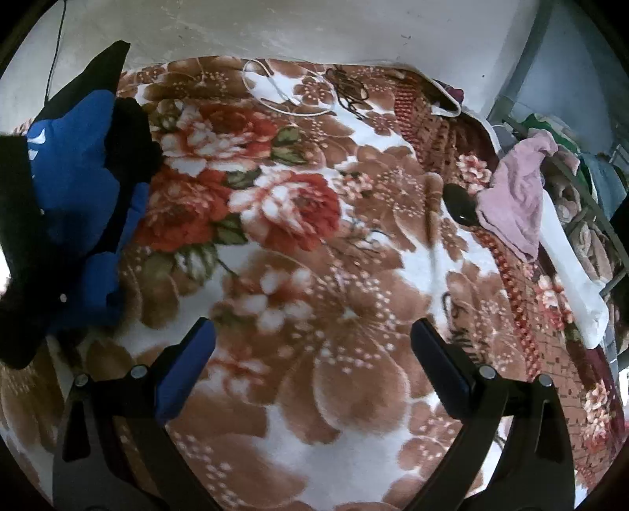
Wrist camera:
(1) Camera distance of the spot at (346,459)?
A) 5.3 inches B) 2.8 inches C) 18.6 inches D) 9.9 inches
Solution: A
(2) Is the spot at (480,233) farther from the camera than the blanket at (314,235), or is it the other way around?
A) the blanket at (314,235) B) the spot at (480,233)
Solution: B
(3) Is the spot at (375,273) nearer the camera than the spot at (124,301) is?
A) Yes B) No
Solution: B
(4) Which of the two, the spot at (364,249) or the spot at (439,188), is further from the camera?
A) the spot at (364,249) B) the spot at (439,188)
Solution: B
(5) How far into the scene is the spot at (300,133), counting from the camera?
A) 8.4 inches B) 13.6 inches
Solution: B
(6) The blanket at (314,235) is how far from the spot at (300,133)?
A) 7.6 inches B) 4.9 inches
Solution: A
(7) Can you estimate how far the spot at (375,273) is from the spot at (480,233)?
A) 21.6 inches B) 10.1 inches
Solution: B
